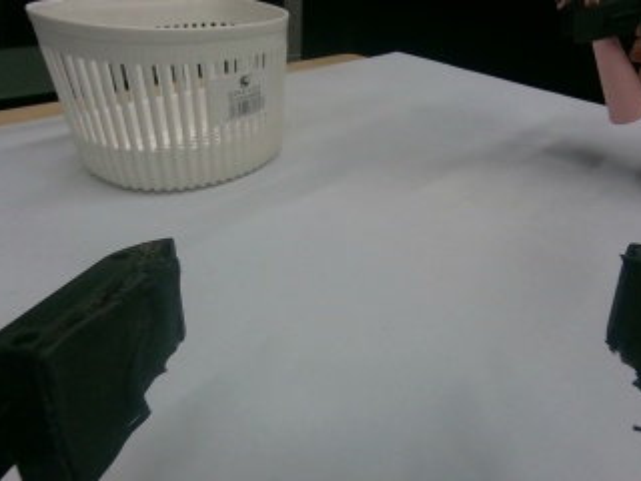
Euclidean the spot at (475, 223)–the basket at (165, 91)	21cm
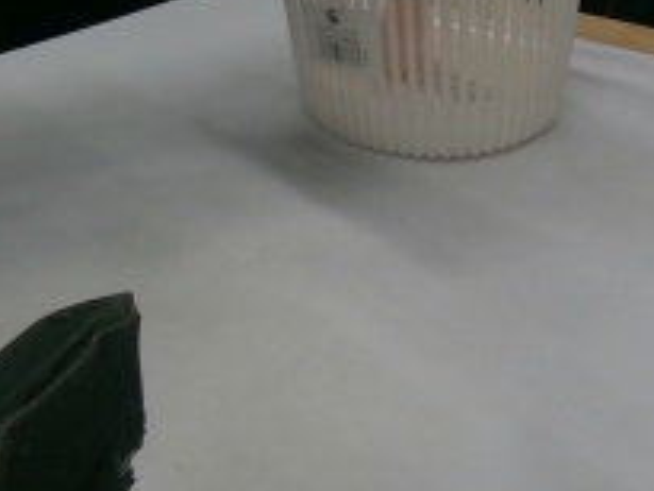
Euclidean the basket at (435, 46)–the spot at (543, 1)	5cm
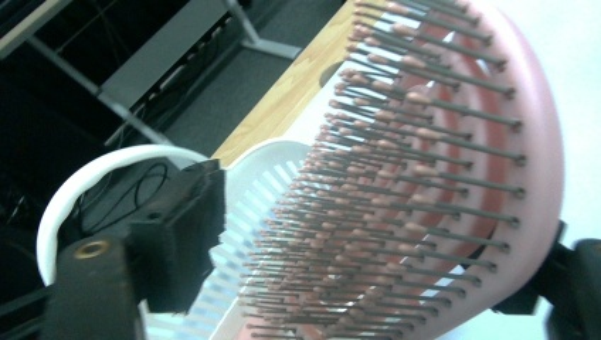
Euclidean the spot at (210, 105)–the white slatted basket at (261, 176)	158cm
